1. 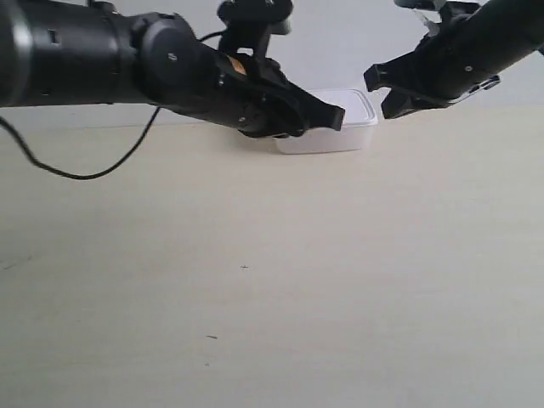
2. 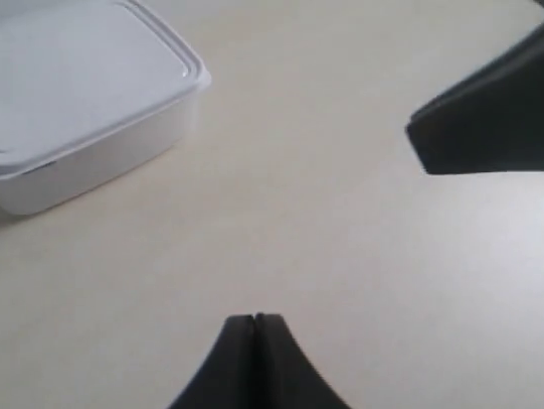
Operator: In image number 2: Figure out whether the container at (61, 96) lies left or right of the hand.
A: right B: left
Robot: B
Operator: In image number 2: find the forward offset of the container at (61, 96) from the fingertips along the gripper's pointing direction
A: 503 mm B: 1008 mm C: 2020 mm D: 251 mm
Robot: D
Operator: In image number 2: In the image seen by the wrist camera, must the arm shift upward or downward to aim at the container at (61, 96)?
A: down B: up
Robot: B
